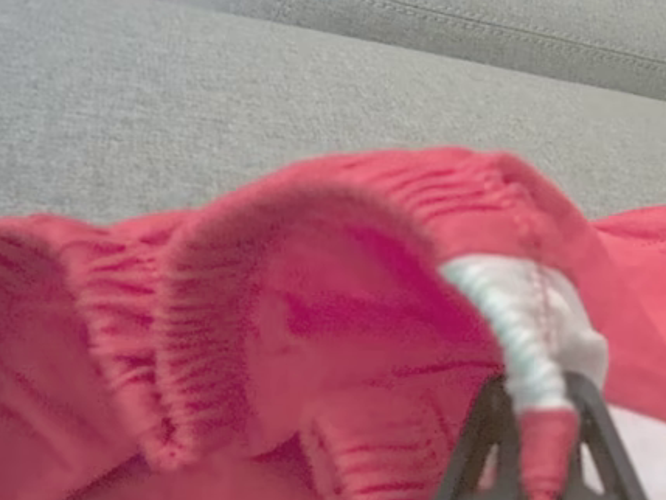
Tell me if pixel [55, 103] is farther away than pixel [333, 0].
No
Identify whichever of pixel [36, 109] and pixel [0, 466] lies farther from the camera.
Pixel [36, 109]
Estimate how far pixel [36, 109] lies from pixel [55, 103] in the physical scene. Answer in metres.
Approximately 0.006 metres
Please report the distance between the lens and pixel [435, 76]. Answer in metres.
Approximately 0.331 metres
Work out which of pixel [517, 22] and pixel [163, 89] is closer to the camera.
Pixel [163, 89]
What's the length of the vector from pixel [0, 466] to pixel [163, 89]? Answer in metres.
Approximately 0.151 metres
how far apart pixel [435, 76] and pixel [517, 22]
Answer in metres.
Approximately 0.205 metres
